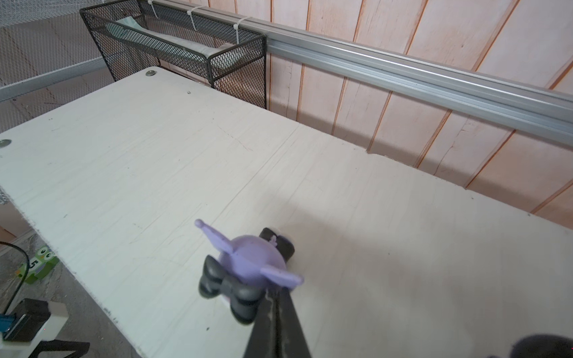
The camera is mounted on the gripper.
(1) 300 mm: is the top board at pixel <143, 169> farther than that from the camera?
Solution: No.
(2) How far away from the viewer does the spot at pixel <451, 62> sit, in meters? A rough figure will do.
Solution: I'd estimate 0.27 m.
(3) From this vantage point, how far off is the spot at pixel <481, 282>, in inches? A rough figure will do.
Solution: It's about 5 in away.
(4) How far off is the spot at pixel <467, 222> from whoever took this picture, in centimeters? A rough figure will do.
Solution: Roughly 17 cm from the viewpoint.
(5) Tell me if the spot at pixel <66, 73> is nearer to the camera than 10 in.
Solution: No.
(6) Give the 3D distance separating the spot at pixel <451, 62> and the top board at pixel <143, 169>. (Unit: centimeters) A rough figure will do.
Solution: Roughly 35 cm in a straight line.
